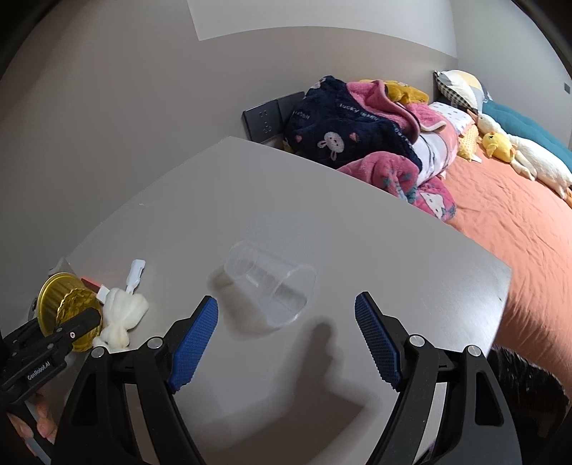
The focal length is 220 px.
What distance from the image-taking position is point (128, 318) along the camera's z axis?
0.143m

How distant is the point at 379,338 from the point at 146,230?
0.930ft

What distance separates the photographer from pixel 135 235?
24.5 centimetres

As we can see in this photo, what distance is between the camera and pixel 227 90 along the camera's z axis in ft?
1.117

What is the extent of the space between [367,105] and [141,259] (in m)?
0.456

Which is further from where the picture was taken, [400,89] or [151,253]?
[400,89]

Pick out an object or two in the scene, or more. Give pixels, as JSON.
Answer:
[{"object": "orange bed", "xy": [518, 222]}, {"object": "clear plastic cup", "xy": [271, 286]}, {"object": "gold foil cup", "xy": [66, 311]}]

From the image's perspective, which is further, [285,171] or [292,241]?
[285,171]

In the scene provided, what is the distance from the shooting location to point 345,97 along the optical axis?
14.01 inches

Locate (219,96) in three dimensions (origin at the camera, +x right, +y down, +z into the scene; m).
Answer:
(-0.129, -0.276, 0.340)

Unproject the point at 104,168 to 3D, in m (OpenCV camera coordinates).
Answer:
(-0.314, -0.125, 0.265)

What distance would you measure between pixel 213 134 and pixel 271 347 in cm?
39.6

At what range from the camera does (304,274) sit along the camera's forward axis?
0.534 feet

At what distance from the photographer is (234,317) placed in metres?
0.150

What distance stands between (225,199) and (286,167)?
0.284ft

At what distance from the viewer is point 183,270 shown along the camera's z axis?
0.618 feet

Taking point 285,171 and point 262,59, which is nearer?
point 285,171

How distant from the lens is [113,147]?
260mm
